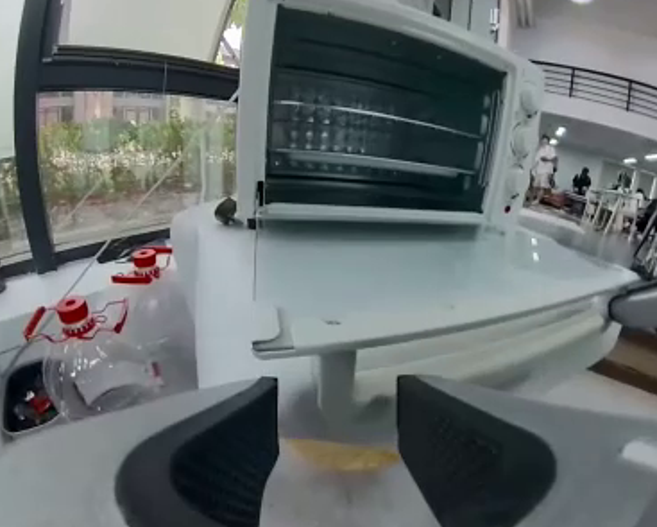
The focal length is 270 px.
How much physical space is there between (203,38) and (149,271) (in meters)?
1.076

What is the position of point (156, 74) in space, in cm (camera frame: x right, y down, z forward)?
(-65.8, -69.8, 79.0)

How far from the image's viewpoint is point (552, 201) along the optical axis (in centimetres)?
464.7

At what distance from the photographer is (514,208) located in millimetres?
366

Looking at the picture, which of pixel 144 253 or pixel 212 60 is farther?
pixel 212 60

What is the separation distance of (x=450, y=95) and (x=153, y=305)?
707 mm

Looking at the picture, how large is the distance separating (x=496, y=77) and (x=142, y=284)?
830 millimetres

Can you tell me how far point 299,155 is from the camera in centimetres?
30.0

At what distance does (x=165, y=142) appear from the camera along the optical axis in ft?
3.319

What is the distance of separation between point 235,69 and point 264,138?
3.627ft

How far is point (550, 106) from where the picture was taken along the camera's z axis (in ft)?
14.111

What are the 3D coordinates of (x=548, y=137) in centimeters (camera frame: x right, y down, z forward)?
(483.8, -273.7, 452.3)

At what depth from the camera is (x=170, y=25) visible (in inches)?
31.83

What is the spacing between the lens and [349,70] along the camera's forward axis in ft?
0.898

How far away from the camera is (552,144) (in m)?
4.526

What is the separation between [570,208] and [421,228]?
257.03 inches

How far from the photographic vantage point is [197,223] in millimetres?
309

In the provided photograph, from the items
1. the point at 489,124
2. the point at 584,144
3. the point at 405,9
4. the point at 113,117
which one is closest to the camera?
the point at 405,9

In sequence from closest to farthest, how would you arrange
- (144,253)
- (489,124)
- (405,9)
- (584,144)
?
(405,9) < (489,124) < (144,253) < (584,144)

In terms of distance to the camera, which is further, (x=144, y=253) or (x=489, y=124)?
(x=144, y=253)

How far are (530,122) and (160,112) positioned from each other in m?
1.253

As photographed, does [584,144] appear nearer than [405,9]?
No

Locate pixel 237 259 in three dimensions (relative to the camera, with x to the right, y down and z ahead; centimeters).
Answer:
(-7.0, -0.3, 20.4)
